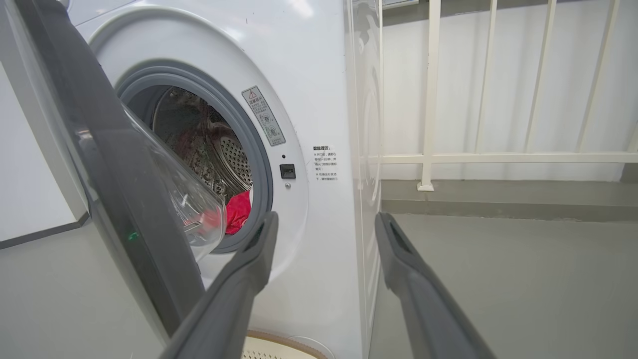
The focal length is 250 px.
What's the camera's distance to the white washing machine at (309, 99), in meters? 0.29 meters
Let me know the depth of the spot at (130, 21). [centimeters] 33 centimeters
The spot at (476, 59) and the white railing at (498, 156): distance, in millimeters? 441 millimeters
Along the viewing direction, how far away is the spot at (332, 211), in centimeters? 34 centimeters
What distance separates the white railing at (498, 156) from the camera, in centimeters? 108 centimeters
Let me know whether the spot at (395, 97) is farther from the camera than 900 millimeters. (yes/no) Yes
